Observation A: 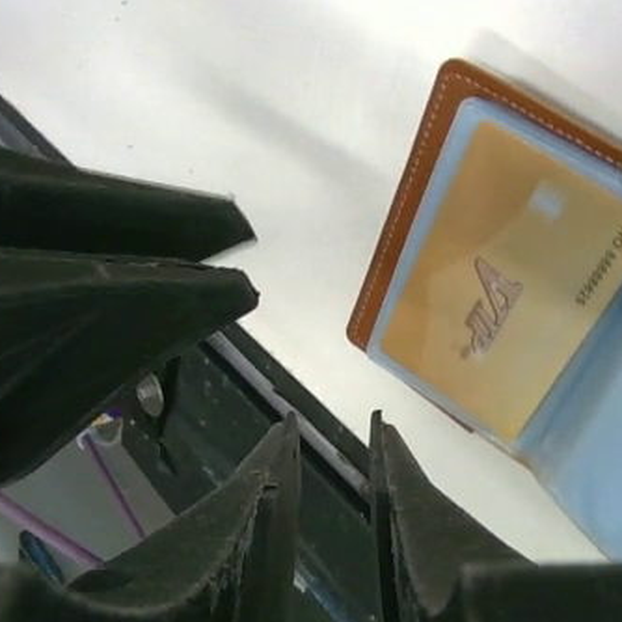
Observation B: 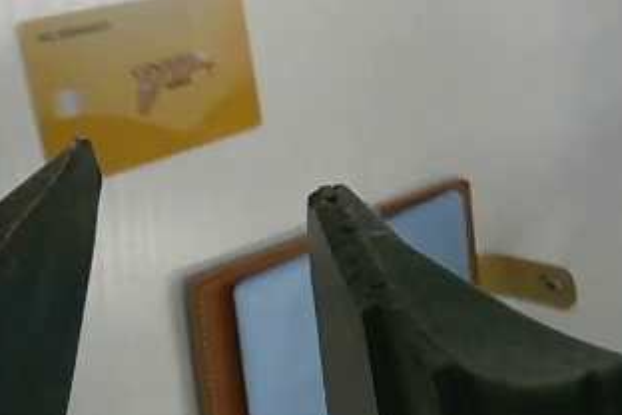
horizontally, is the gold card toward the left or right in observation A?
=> right
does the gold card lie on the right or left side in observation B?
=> left
